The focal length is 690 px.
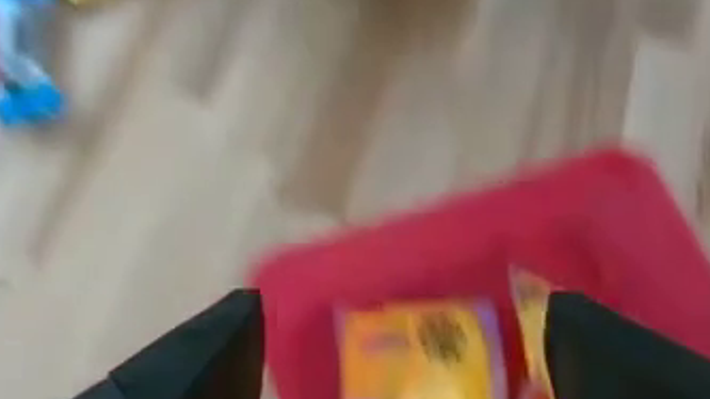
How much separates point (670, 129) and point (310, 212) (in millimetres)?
209

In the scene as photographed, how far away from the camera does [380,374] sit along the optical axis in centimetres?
31.3

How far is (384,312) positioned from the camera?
329 millimetres

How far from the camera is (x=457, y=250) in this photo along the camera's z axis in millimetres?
328

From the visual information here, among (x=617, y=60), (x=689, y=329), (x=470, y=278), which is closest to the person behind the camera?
(x=689, y=329)

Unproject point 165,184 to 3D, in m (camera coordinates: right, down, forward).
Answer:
(-0.099, -0.008, 0.360)

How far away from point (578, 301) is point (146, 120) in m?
0.318

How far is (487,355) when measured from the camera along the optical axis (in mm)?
321

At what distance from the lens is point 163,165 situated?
14.37 inches

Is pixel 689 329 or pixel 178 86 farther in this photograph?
pixel 178 86

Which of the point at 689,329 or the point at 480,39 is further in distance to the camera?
the point at 480,39

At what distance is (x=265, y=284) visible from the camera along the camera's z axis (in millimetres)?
282

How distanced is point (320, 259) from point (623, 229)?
0.466 ft

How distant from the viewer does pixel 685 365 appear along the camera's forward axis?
79 mm

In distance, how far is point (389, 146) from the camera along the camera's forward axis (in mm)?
377

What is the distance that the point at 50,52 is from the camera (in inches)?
15.42

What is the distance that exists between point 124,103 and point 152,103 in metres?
0.015

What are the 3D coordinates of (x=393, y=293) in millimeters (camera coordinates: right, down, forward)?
(19, 45, 336)

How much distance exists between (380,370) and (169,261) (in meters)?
0.117

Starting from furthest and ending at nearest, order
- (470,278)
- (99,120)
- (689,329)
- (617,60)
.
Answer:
(617,60) → (99,120) → (470,278) → (689,329)

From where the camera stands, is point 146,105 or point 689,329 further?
point 146,105

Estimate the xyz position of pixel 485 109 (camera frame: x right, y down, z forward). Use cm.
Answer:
(7.3, -5.0, 38.9)

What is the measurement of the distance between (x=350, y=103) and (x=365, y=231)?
124 mm
